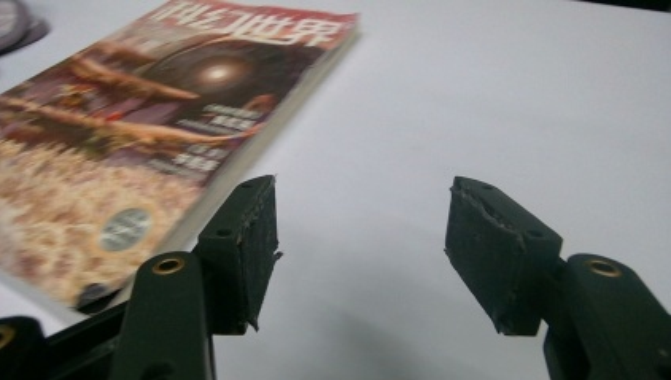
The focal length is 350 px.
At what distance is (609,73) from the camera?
0.240m

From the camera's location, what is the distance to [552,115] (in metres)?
0.209

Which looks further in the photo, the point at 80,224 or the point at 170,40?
the point at 170,40

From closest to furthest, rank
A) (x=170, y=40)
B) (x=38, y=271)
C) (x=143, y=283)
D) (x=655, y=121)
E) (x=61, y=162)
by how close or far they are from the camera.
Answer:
(x=143, y=283), (x=38, y=271), (x=61, y=162), (x=655, y=121), (x=170, y=40)

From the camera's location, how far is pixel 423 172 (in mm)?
176

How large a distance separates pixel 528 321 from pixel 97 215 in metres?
0.168

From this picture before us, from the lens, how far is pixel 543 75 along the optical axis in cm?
23.7

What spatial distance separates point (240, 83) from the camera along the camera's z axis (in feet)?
0.714

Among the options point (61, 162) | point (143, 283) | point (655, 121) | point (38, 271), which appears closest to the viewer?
point (143, 283)

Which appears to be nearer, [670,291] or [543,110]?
[670,291]

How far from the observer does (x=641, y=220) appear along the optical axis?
0.159 m

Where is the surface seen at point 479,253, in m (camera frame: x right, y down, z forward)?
(0.036, 0.016, 0.085)

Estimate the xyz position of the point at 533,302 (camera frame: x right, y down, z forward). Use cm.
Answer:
(4.2, 2.4, 7.3)

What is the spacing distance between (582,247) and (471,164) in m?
0.062

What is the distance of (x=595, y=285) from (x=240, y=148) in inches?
6.12

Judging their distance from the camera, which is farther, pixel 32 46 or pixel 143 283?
pixel 32 46

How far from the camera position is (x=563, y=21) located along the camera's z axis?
0.292 m

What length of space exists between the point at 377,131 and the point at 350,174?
0.037 meters

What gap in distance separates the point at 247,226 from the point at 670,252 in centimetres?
18.1

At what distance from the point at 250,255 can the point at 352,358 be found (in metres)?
0.067

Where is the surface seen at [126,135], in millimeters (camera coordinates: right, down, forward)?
(-114, -30, 187)

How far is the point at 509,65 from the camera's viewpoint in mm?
245

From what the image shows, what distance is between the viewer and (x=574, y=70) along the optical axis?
0.242 metres
